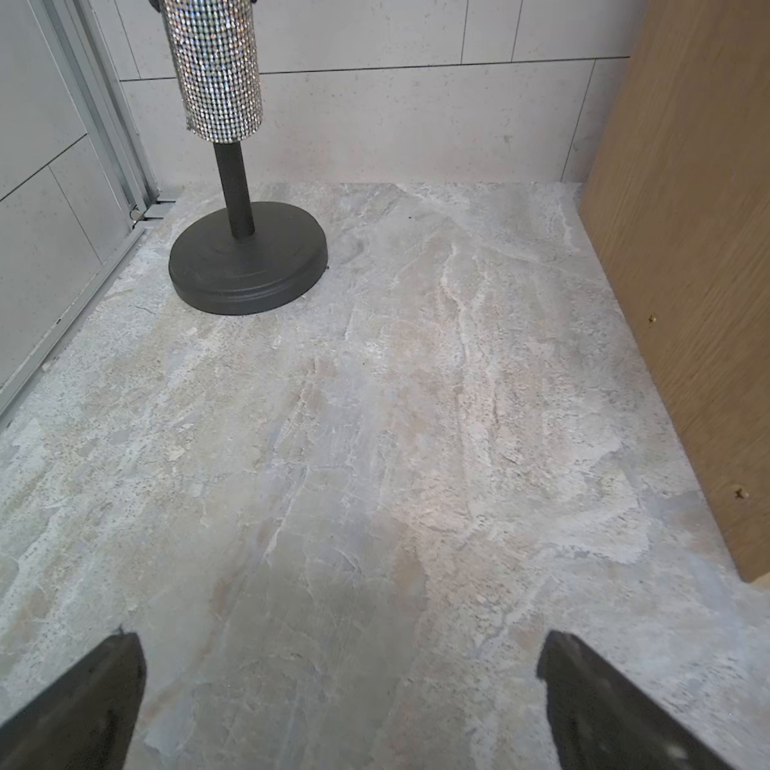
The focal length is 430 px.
1. quick check: the black round stand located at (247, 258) left or right of the tool tip
Left
2. How far does the hand need to go straight ahead to be even with the black round stand?
Approximately 0.237 metres
3. How far is the black round stand displaced vertically from the end effector's aim, in the end effector frame?
0.035 metres up
